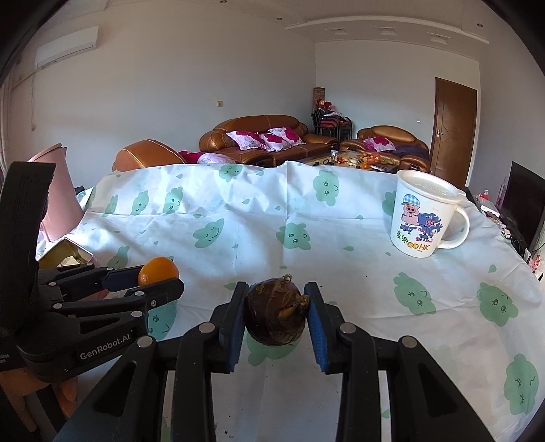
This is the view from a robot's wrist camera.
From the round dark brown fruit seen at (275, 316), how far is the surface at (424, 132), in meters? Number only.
4.281
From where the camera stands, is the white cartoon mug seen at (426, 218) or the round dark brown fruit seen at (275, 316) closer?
round dark brown fruit
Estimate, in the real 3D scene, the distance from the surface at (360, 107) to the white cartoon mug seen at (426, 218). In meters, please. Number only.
4.320
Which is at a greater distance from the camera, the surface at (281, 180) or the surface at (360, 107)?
surface at (360, 107)
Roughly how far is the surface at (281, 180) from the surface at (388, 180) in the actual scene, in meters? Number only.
0.194
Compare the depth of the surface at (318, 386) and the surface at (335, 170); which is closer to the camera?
surface at (318, 386)
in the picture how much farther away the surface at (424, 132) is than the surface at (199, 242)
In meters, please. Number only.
2.495
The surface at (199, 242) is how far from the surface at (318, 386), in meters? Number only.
0.227
